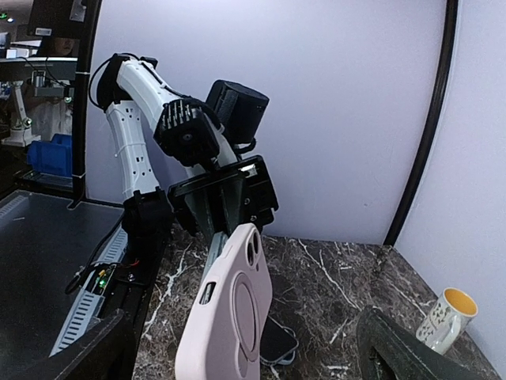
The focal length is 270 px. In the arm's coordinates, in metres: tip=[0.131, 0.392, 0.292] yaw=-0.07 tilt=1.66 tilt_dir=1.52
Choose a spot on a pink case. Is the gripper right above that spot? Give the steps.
Pink case: pixel (218, 348)
Going straight down, the gripper lands at: (233, 362)
Error right in the picture ≈ -0.009 m
Error up in the picture ≈ 0.000 m
Picture right, in the arm's axes = (cos(yaw), sin(yaw)) = (cos(-0.07), sin(-0.07)) = (0.998, -0.070)
Picture up, in the arm's axes = (-sin(yaw), cos(yaw)) = (0.070, 0.998)
Move = error right · picture right + error up · picture up = -0.009 · (0.998, -0.070) + 0.000 · (0.070, 0.998) = (-0.009, 0.001) m
Goal = tip + move = (0.131, 0.392) + (-0.009, 0.001) = (0.122, 0.393) m
Distance to move = √((-0.009)² + 0.001²) = 0.009 m
Lined up (within 0.02 m)? 0.009 < 0.02, so yes
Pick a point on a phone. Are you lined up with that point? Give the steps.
Phone: pixel (278, 343)
Going straight down, the gripper lands at: (233, 362)
Error right in the picture ≈ 0.107 m
Error up in the picture ≈ 0.197 m
Picture right, in the arm's axes = (cos(yaw), sin(yaw)) = (cos(-0.07), sin(-0.07)) = (0.998, -0.070)
Picture up, in the arm's axes = (-sin(yaw), cos(yaw)) = (0.070, 0.998)
Move = error right · picture right + error up · picture up = 0.107 · (0.998, -0.070) + 0.197 · (0.070, 0.998) = (0.121, 0.189) m
Goal = tip + move = (0.131, 0.392) + (0.121, 0.189) = (0.252, 0.581) m
Distance to move = √(0.121² + 0.189²) = 0.224 m
Lined up (within 0.02 m)? 0.224 ≥ 0.02, so no
